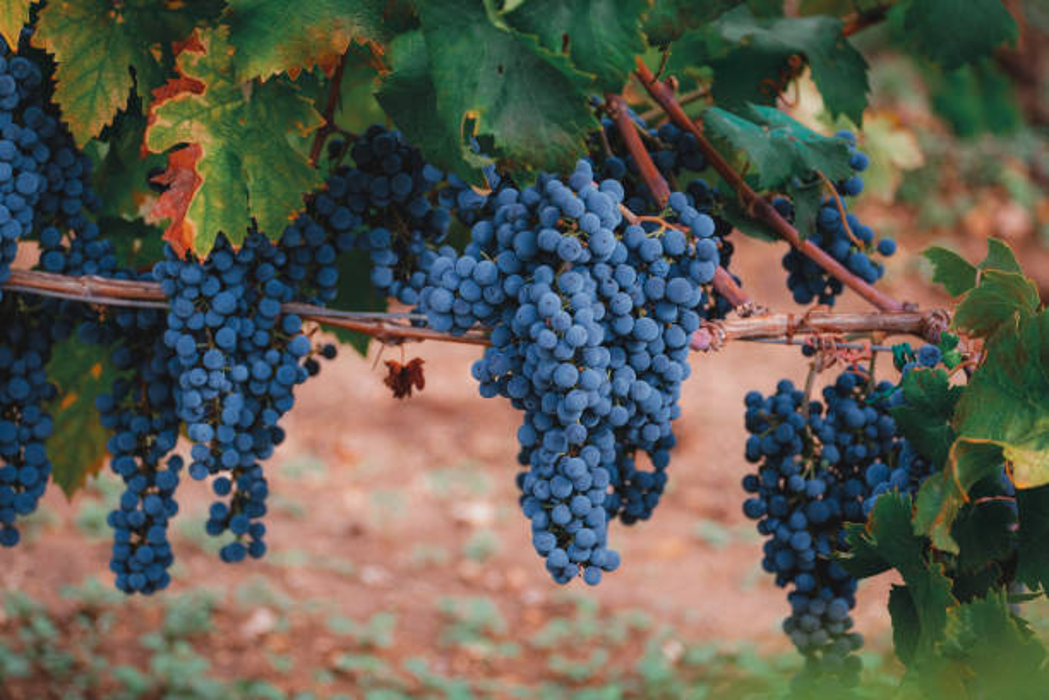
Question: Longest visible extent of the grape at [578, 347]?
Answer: 0.204m.

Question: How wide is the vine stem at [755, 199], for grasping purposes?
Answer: 0.011m.

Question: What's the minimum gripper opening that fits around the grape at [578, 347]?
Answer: 0.125m.

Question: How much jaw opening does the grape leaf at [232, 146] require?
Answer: 0.112m.

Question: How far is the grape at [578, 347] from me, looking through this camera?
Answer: 0.702m.

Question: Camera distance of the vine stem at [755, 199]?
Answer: 0.844m.

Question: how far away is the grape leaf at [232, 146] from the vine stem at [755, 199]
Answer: 0.293m.

